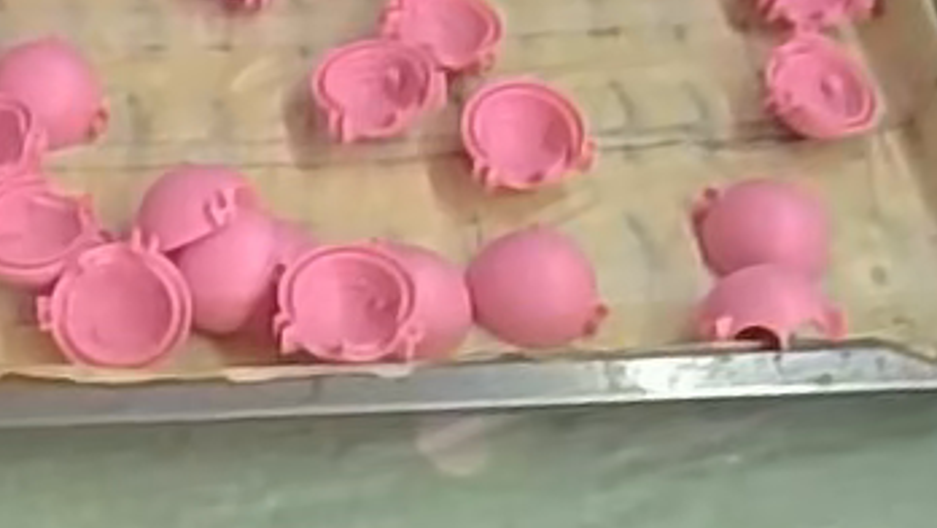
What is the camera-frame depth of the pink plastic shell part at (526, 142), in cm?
37.7
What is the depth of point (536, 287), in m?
0.35
